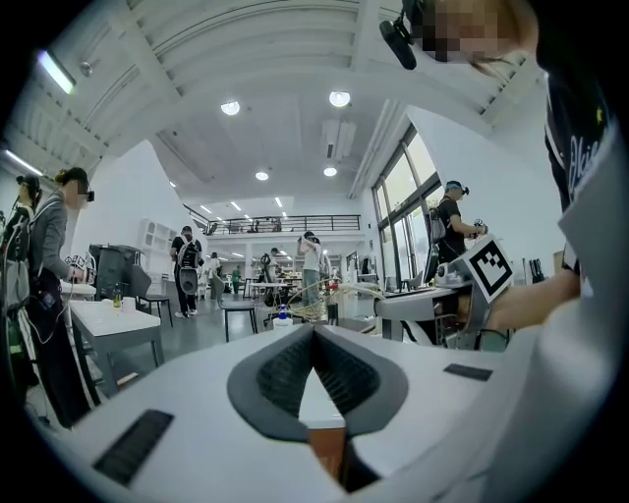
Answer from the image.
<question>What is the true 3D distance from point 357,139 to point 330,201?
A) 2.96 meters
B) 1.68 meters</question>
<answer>A</answer>
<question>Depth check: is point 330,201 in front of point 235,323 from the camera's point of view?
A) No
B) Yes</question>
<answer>A</answer>
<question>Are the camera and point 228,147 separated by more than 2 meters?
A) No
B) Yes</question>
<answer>B</answer>
